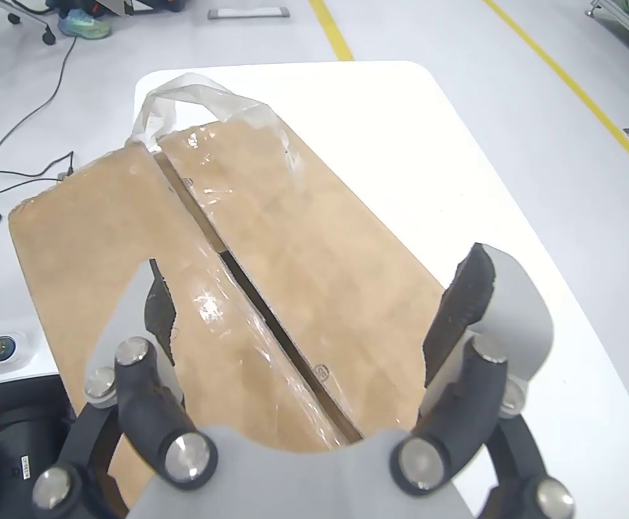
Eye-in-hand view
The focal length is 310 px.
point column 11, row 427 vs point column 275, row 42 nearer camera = point column 11, row 427
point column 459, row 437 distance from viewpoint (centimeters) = 6.4
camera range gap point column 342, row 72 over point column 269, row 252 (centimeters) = 38.0
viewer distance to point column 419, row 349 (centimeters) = 20.9
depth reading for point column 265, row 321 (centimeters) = 20.3
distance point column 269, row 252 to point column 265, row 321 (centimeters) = 5.2
